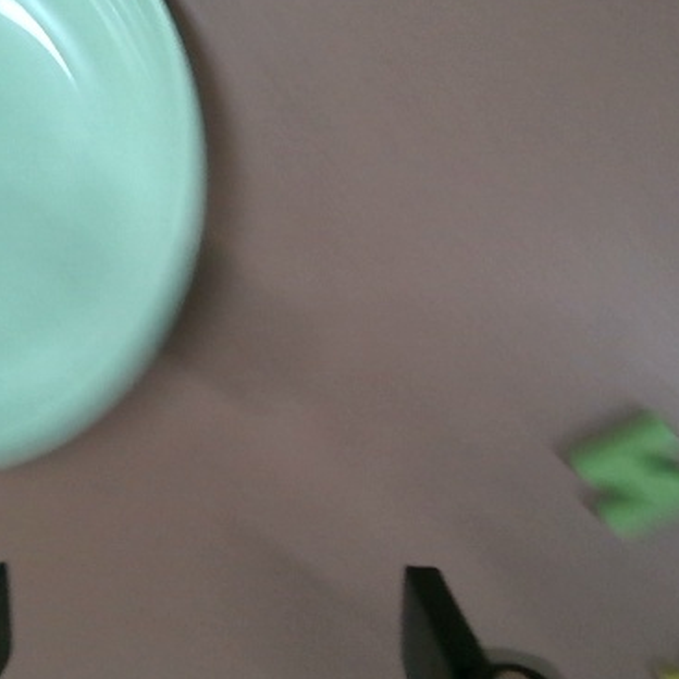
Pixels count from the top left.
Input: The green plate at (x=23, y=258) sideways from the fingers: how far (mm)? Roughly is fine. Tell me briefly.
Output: Roughly 67 millimetres left for the green plate at (x=23, y=258).
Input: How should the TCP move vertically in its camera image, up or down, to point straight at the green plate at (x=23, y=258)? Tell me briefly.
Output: Up, in its own frame.
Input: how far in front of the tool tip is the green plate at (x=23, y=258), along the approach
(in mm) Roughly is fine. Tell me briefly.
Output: That'd be 86 millimetres.
